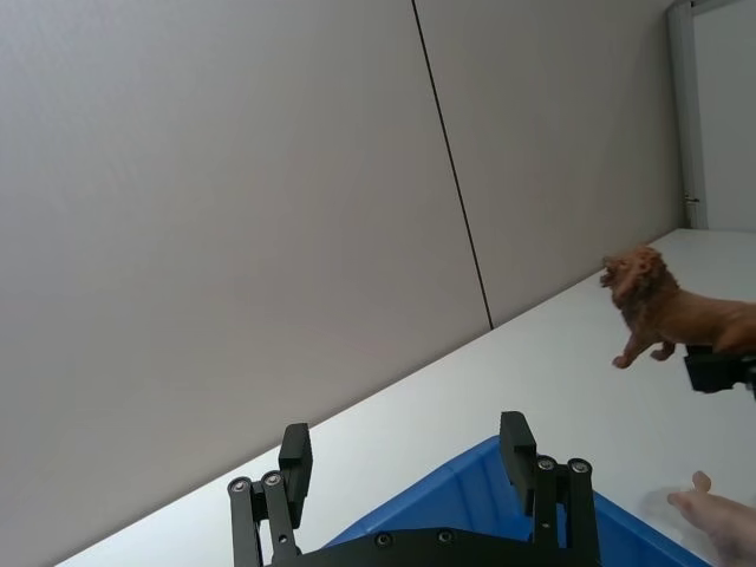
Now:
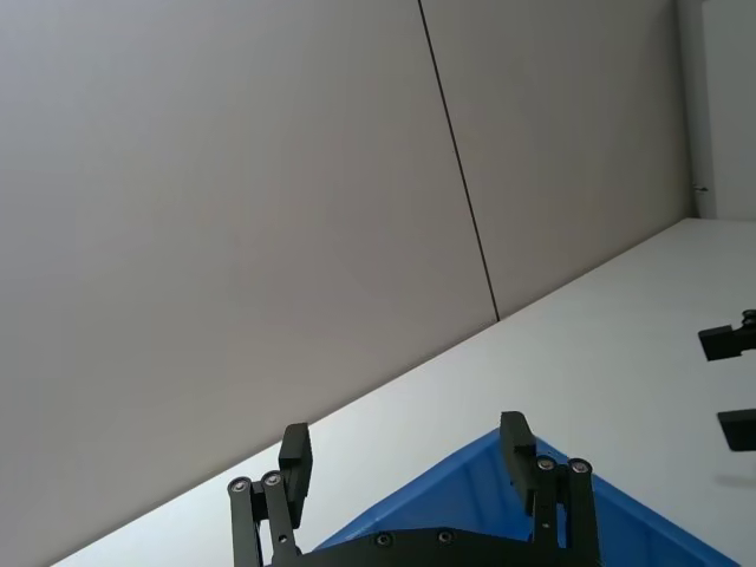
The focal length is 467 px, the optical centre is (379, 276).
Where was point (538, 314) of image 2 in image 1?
[531, 323]
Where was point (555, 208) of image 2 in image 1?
[549, 217]
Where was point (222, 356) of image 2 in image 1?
[214, 362]
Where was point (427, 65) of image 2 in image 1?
[422, 74]
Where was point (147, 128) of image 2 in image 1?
[141, 133]
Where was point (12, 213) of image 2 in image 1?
[3, 217]
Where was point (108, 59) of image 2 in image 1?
[103, 64]
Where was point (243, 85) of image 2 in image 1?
[239, 92]
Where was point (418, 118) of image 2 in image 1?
[414, 127]
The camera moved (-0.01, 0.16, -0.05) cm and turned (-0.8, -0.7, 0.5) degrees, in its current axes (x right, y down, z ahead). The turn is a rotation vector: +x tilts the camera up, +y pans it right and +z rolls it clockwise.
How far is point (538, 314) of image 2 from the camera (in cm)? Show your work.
Same point in image 1: (531, 323)
Lens distortion: small
With the camera's turn undone = (531, 323) rotated by (0.8, 0.7, -0.5) degrees = (538, 315)
Shift in y = 315 - 314 = 1 px, too small to triangulate
Depth by eye ≈ 63.8 cm
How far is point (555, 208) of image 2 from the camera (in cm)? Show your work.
Same point in image 1: (549, 217)
Lens distortion: small
With the camera's turn undone = (549, 217) rotated by (0.8, 0.7, -0.5) degrees = (555, 209)
Shift in y = 209 - 208 = 1 px, too small to triangulate
Depth by eye ≈ 66.5 cm
